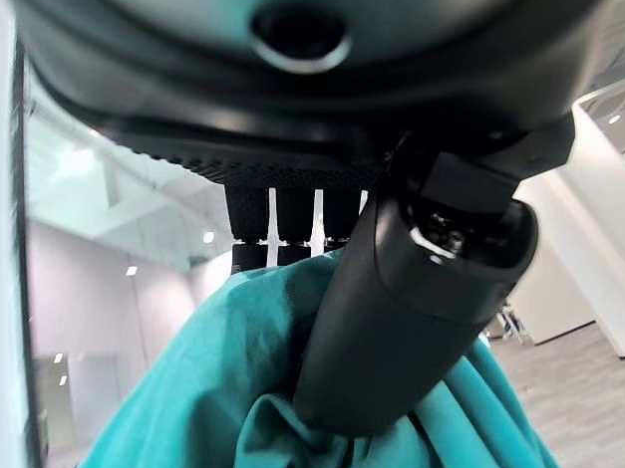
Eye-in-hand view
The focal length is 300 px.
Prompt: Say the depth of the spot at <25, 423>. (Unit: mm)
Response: I'd estimate 165mm.

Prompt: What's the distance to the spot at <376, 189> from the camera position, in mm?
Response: Maybe 61mm.

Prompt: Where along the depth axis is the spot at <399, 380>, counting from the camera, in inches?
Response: It's roughly 2.6in from the lens.

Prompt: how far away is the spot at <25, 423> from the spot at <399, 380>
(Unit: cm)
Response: Around 21.5cm.

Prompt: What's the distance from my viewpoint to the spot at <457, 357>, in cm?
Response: I'd estimate 6.2cm.

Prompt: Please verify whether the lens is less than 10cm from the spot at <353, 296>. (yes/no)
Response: yes

